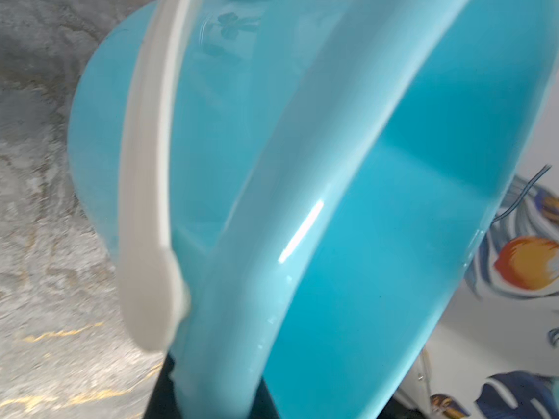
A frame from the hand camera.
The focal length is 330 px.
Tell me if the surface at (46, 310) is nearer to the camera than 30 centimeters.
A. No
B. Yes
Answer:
B. Yes
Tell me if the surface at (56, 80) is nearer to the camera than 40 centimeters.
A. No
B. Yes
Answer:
B. Yes
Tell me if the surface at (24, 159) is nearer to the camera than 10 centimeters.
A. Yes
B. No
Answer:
B. No
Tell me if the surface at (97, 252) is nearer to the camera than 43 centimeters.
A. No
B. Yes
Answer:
B. Yes
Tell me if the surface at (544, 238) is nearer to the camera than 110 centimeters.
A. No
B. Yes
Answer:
B. Yes
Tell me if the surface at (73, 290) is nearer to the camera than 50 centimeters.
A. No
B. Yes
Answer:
B. Yes
